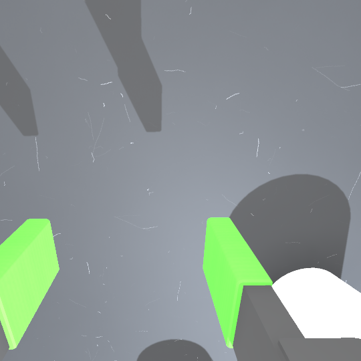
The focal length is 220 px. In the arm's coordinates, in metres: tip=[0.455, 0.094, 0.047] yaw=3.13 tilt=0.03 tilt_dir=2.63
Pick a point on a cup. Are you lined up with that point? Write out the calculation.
Cup: pixel (334, 309)
Going straight down, the gripper lands at: (135, 190)
Error right in the picture ≈ 0.126 m
Error up in the picture ≈ -0.068 m
Picture right, in the arm's axes = (cos(yaw), sin(yaw)) = (cos(3.13), sin(3.13)) = (-1.000, 0.012)
Picture up, in the arm's axes = (-sin(yaw), cos(yaw)) = (-0.012, -1.000)
Move = error right × picture right + error up × picture up = 0.126 × (-1.000, 0.012) + (-0.068) × (-0.012, -1.000) = (-0.125, 0.070) m
Target = tip + move = (0.455, 0.094) + (-0.125, 0.070) = (0.330, 0.164) m
Length of the move = √((-0.125)² + 0.070²) = 0.143 m
Lined up (within 0.02 m)? 0.143 ≥ 0.02, so no
